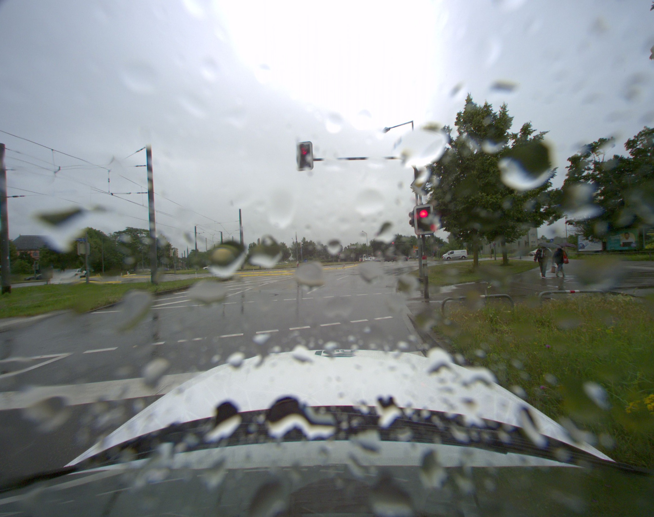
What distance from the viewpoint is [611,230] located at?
32.5 metres

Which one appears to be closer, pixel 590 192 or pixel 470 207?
pixel 470 207

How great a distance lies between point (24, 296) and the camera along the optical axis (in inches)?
533

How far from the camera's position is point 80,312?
744 centimetres

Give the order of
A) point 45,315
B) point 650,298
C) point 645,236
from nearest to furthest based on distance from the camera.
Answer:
point 650,298
point 45,315
point 645,236

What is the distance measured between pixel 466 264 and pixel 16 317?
31302 millimetres

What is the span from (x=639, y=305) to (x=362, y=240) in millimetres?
40875

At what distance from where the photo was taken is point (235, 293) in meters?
10.9

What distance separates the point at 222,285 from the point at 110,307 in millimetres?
6266

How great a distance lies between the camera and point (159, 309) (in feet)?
25.9

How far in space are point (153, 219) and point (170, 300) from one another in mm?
7838

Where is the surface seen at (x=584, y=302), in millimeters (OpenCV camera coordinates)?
(4914, 876, 4753)

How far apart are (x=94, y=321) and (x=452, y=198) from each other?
19.4 meters

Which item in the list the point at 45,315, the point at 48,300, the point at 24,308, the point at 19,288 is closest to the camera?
the point at 45,315

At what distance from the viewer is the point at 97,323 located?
7944 millimetres

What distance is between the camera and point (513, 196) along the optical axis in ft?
53.6

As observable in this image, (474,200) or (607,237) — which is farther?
(607,237)

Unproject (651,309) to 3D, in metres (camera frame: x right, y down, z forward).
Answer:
(5.26, 0.86, 4.03)

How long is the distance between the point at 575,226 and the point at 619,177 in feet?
28.3

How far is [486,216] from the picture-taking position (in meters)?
15.2

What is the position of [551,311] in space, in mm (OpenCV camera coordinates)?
(4282, 1039, 4772)

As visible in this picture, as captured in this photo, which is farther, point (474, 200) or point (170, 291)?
point (474, 200)

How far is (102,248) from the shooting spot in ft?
221
